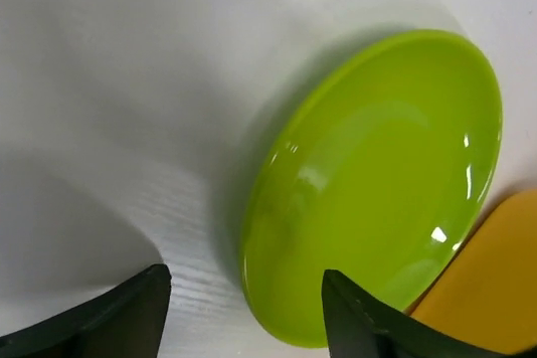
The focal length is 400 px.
In a straight line, how far is the plastic bin at <500, 278> from the fingertips? A rough figure will do. Don't use digits.
seventeen centimetres
Operator check: the lime green plate at <379, 177> left or right of TCP?
right
Along the approach axis only, how far from the fingertips to the lime green plate at <379, 177>? A rough figure will do. Don't use digits.
five centimetres
